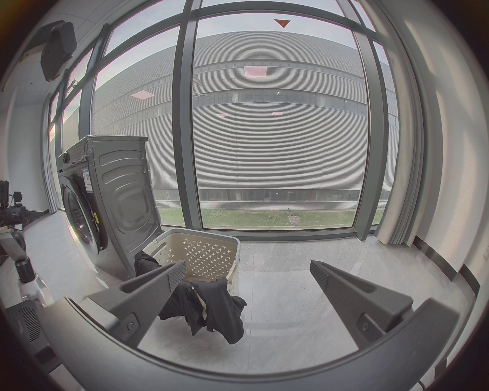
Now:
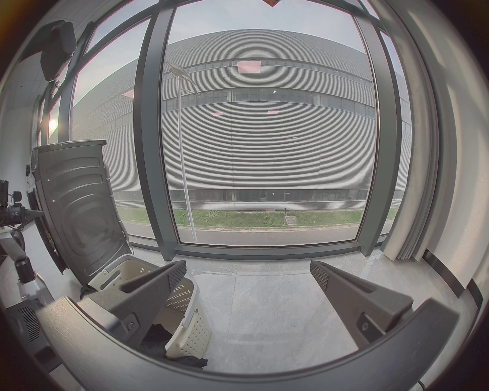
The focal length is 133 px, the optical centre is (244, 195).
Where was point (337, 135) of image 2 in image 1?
[334, 139]
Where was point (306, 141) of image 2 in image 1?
[310, 144]
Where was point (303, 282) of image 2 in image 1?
[309, 257]
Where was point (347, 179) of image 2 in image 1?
[343, 174]
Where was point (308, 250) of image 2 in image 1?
[310, 234]
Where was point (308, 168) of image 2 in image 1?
[311, 165]
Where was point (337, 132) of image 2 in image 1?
[334, 137]
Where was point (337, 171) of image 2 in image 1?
[334, 168]
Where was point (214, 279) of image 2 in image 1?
hidden
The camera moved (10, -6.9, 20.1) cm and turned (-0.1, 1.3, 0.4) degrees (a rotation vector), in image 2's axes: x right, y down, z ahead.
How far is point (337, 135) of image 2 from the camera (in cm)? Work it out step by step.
In image 1: (334, 139)
Lens distortion: too large to triangulate
Depth by eye ≈ 64.3 cm
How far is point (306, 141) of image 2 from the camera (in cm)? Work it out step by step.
In image 1: (310, 144)
Lens distortion: too large to triangulate
Depth by eye ≈ 67.1 cm
